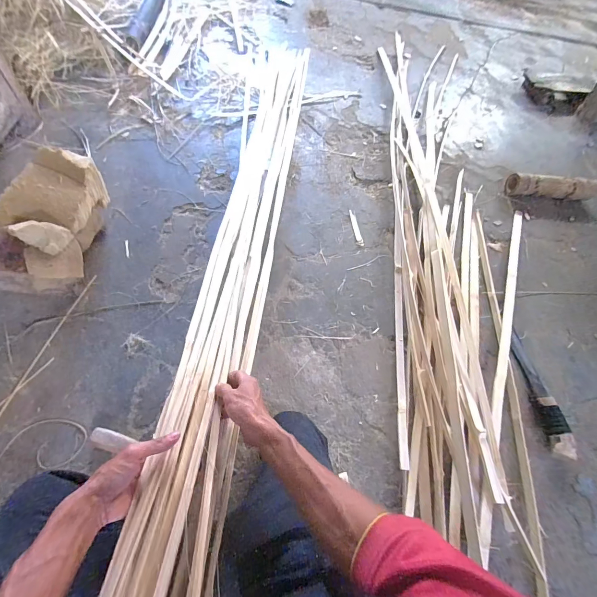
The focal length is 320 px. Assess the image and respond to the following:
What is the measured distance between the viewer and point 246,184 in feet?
2.961

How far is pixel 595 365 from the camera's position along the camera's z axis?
0.907 metres

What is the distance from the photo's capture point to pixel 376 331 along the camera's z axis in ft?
2.847

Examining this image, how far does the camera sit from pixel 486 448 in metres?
0.690

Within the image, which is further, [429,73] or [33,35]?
[429,73]

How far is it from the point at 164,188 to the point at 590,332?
1369 millimetres

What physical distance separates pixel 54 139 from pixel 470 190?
4.616 feet

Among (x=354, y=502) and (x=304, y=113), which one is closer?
(x=354, y=502)

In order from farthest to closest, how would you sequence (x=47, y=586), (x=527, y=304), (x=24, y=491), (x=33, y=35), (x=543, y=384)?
(x=33, y=35)
(x=527, y=304)
(x=543, y=384)
(x=24, y=491)
(x=47, y=586)

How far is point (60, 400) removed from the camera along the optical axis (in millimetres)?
700

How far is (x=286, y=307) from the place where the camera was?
874 millimetres

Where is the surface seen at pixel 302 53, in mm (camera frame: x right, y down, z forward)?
(16, -1093, 1412)

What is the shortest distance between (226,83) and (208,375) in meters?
1.239

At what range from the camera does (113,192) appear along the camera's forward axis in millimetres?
957

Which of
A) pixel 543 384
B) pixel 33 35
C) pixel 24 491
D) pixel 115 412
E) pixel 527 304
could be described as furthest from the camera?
pixel 33 35

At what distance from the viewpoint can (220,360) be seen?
0.522 meters

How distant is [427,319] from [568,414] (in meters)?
0.428

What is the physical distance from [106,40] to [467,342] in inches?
63.18

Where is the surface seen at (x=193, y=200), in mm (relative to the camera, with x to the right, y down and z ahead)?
(-331, -308, 992)

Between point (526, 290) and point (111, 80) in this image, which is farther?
point (111, 80)

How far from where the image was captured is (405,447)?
2.321 ft

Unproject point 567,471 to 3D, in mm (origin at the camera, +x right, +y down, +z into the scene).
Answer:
(646, 413, 757)

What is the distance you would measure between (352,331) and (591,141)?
54.27 inches
